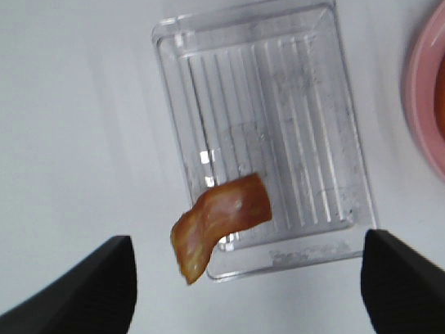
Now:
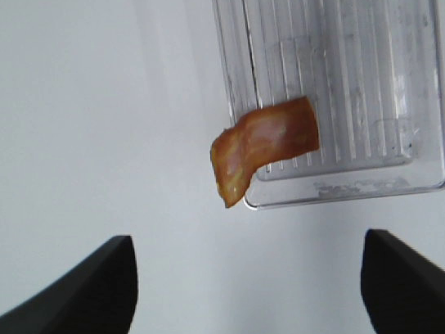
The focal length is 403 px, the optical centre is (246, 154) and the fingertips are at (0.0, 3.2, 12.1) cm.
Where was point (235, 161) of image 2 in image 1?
[195, 240]
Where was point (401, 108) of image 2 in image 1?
[339, 179]
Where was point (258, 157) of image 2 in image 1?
[218, 230]
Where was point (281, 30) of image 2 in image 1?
[231, 118]
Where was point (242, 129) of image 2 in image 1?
[200, 209]
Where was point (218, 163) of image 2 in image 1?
[178, 245]
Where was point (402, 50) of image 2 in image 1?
[334, 130]
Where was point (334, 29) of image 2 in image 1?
[275, 115]
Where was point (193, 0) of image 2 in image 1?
[152, 95]
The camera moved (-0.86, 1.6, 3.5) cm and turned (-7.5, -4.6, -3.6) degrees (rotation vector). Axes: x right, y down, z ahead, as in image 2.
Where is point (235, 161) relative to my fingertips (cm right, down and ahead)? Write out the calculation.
Match in image 1: (195, 240)
Lens distortion: small
Without the rotation = (195, 240) rotated by (7.5, 4.6, 3.6) degrees = (225, 183)
Parallax in y = 183 − 161 = 22 px
Pixels from centre = 183 − 154 = 29 px
Depth = (focal length × move down − pixels from centre × move ahead) ÷ parallax = (403 × 1.6 − 29 × 3.5) ÷ 22 = (644.8 − 101.5) ÷ 22 = 543.3 ÷ 22 = 24.7 cm
Right of the camera = (x − centre x) × depth ÷ focal length = (235 − 246) × 24.7 ÷ 403 = -0.7 cm
Down from the camera = (y − centre y) × depth ÷ focal length = (161 − 154) × 24.7 ÷ 403 = 0.4 cm
From the fingertips = (right, down, depth) − fingertips = (-0.7, 0.4, 24.7) − (0.0, 3.2, 12.1) = (-0.7, -2.8, 12.6) cm
Between the fingers? no
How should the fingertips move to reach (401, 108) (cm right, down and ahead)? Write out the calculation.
Match in image 1: (339, 179)
Lens distortion: small
Without the rotation = (339, 179) rotated by (7.5, 4.6, 3.6) degrees = (374, 133)
Parallax in x = 374 − 401 = -27 px
Pixels from centre = 374 − 246 = 128 px
Depth = (focal length × move right − pixels from centre × move ahead) ÷ parallax = (403 × (-0.86) − 128 × 3.5) ÷ (-27) = (-346.58 − 448) ÷ (-27) = -794.58 ÷ (-27) = 29.4 cm
Right of the camera = (x − centre x) × depth ÷ focal length = (401 − 246) × 29.4 ÷ 403 = 11.3 cm
Down from the camera = (y − centre y) × depth ÷ focal length = (108 − 154) × 29.4 ÷ 403 = -3.4 cm
From the fingertips = (right, down, depth) − fingertips = (11.3, -3.4, 29.4) − (0.0, 3.2, 12.1) = (11.3, -6.6, 17.3) cm
Between the fingers? no
